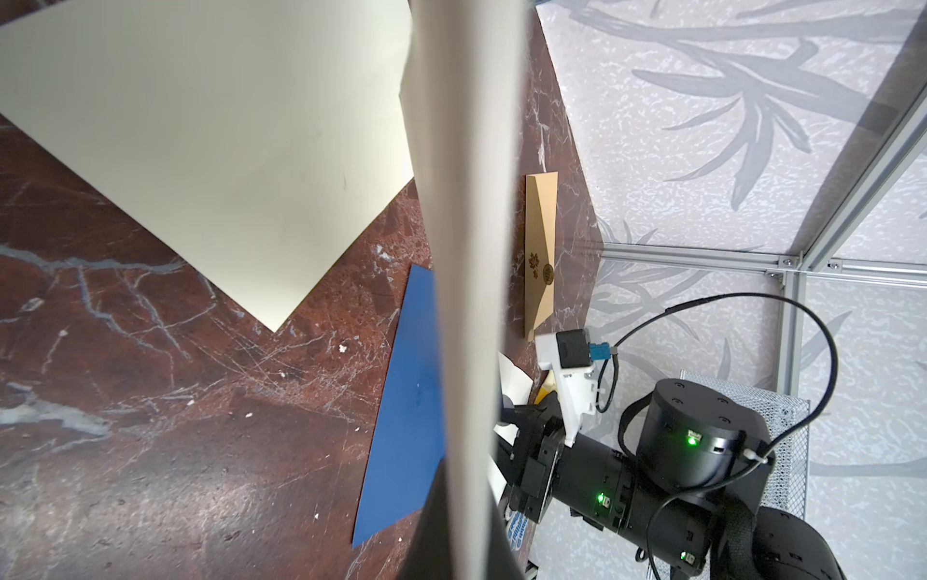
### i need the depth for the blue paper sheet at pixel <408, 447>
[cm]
30.4 centimetres.

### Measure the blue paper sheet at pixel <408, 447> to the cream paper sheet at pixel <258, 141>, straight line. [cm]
25.7 centimetres.

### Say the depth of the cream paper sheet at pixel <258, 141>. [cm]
17.0 centimetres.

